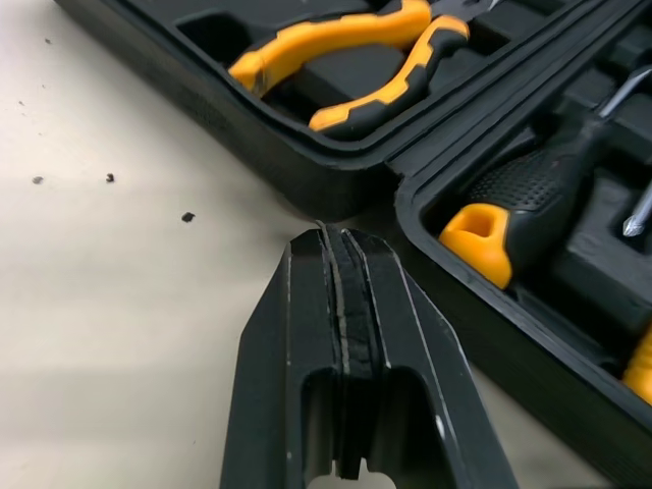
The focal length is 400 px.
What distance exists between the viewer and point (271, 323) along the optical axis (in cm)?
6.1

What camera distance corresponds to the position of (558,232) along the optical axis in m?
0.114

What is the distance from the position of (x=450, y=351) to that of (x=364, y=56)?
4.74 inches

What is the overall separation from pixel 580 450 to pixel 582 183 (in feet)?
0.251

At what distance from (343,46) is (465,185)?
0.235 ft

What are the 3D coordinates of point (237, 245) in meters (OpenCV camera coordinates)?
(-0.027, 0.001, 0.121)

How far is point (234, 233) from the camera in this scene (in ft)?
0.402

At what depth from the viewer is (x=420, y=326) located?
0.061m

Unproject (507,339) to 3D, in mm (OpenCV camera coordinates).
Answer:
(41, 22, 90)

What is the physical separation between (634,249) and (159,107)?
0.165m

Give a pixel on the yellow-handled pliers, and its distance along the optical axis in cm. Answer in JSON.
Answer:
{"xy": [345, 41], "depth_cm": 14.6}

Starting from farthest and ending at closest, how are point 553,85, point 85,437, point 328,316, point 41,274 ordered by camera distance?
point 553,85 > point 41,274 > point 85,437 > point 328,316

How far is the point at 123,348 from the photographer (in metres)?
0.104

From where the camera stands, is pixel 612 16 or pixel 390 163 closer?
pixel 390 163

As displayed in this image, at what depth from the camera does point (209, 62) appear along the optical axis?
0.420ft

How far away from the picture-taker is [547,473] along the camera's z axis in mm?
95

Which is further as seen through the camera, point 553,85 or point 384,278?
point 553,85

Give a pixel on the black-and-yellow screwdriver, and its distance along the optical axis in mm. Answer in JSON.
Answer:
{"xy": [508, 203], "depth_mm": 108}

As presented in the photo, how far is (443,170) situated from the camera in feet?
0.368
